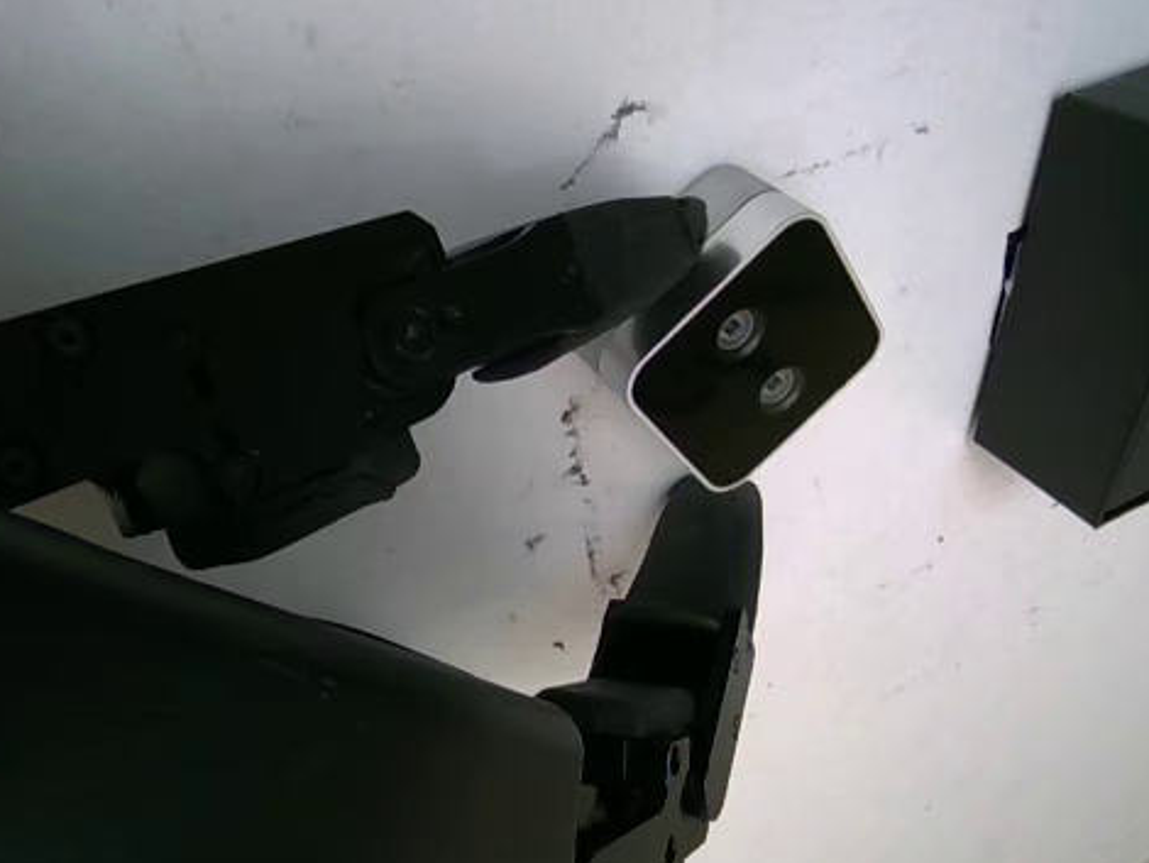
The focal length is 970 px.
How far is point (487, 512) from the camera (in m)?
0.192
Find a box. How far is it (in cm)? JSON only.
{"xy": [1142, 297], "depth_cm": 18.4}
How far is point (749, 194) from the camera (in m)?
0.146
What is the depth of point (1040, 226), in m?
0.198
